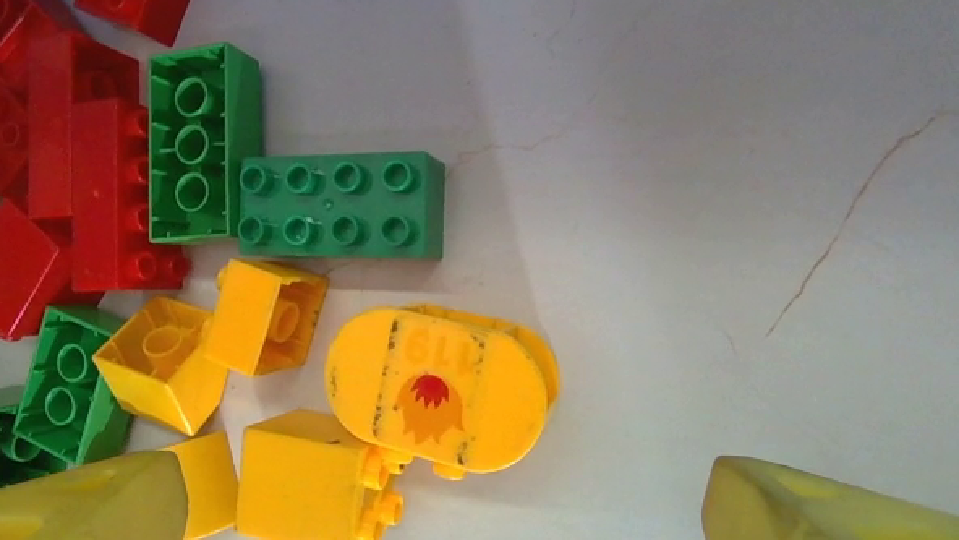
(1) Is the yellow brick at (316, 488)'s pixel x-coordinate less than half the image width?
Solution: Yes.
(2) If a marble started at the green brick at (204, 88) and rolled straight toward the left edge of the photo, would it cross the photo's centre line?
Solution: No.
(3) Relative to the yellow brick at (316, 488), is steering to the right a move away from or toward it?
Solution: Away from.
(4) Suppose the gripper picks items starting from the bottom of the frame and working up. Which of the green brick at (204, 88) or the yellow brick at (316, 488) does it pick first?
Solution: The yellow brick.
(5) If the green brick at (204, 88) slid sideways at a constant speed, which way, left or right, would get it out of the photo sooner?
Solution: Left.
